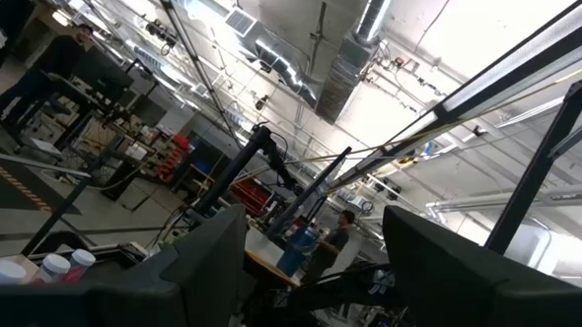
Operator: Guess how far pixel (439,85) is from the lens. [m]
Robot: 2.557 m
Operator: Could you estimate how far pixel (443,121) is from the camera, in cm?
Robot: 209.9 cm
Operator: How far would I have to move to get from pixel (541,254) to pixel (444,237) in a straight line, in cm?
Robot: 368.3 cm
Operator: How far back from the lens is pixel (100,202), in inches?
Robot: 123.5 in
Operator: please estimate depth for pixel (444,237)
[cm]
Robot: 7.9 cm
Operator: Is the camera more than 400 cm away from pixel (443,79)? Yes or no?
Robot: no
